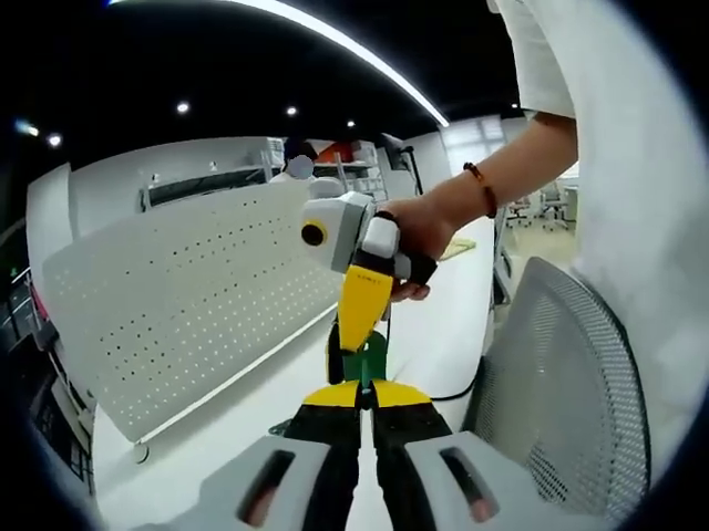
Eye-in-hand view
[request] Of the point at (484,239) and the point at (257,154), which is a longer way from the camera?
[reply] point at (257,154)
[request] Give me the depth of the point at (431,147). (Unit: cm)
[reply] 522.7
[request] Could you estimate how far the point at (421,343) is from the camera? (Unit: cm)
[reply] 40.7
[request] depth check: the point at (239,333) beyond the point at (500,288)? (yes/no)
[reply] No
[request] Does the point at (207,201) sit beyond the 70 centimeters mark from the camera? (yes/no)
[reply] No
